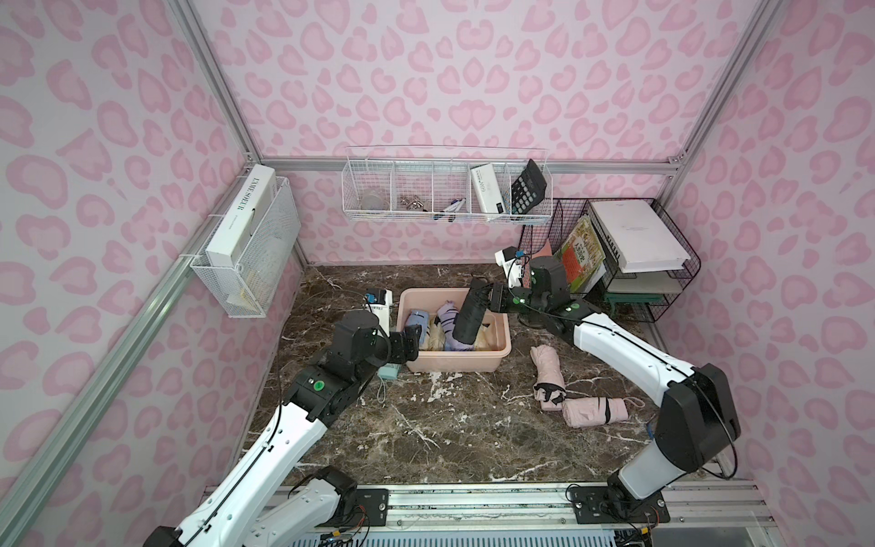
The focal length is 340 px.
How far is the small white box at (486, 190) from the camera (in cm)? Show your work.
True size ≈ 13.1 cm
Edge pixels: (480, 166), (493, 213)
Size in pixels = √((493 − 480)² + (213 − 166)²) = 49 px
Distance from the camera = focal length × true size / size in pixels = 340 × 13.1 / 49 = 90.9 cm
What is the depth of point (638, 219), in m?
1.011
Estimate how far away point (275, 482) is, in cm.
43.9
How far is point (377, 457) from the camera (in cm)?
82.0
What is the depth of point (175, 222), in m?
0.706
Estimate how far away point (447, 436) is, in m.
0.851
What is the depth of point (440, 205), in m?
1.020
